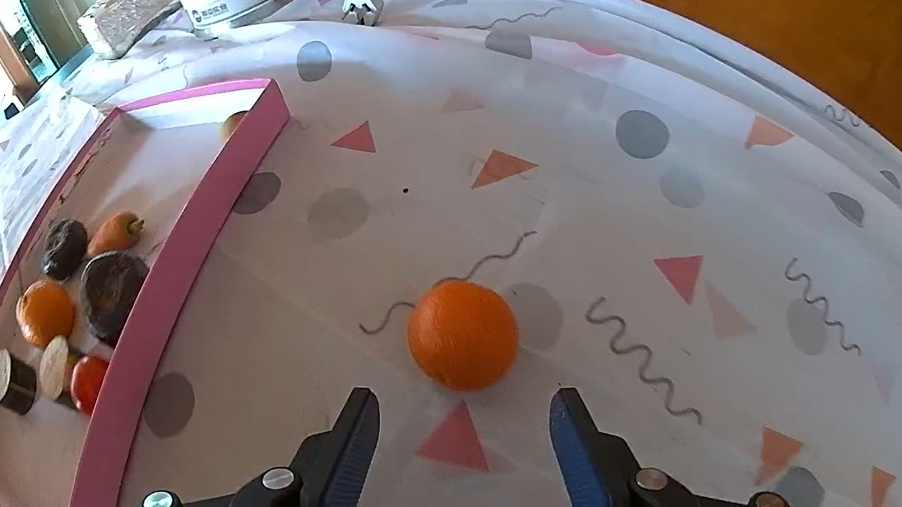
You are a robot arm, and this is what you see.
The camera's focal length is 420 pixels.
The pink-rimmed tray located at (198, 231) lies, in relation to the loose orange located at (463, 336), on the left side of it in the image.
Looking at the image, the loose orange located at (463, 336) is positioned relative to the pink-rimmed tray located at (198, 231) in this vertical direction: down.
